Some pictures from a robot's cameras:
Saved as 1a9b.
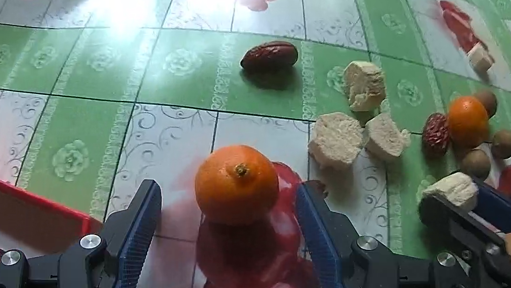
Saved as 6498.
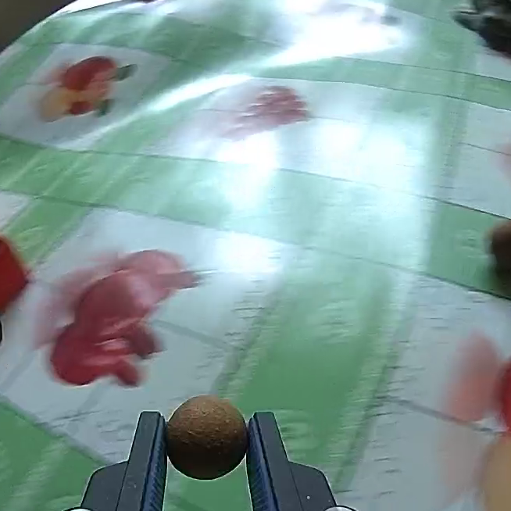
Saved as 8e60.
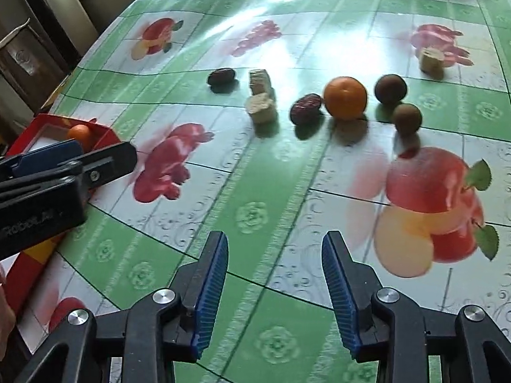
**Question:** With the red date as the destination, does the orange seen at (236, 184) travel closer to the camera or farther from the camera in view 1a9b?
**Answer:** farther

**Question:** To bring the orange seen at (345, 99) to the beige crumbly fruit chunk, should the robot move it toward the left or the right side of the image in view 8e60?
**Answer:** left

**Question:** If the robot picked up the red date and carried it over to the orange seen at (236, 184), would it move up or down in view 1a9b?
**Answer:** down

